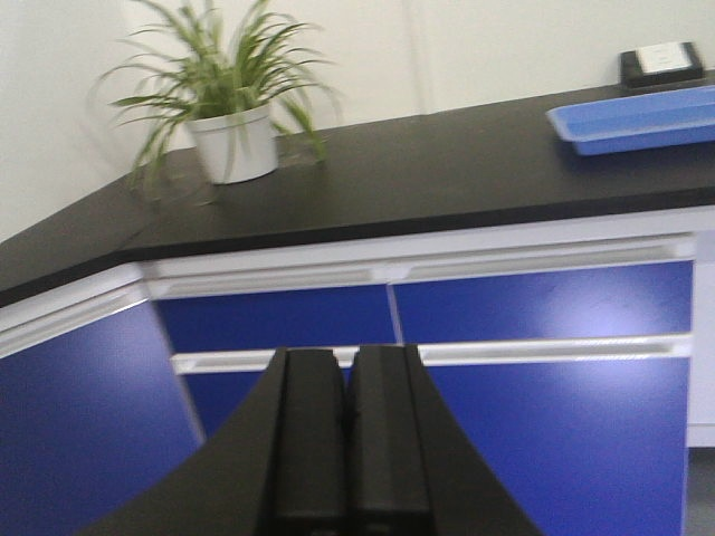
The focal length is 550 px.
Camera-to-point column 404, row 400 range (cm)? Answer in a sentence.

It's 9.5 cm away.

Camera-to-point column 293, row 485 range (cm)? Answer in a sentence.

It's 7.9 cm away.

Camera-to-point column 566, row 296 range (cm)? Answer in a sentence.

It's 75.3 cm away.

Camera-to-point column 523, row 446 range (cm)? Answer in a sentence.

It's 86.6 cm away.

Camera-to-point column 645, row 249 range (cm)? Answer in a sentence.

It's 69.8 cm away.

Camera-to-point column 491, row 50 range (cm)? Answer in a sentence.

It's 129.0 cm away.

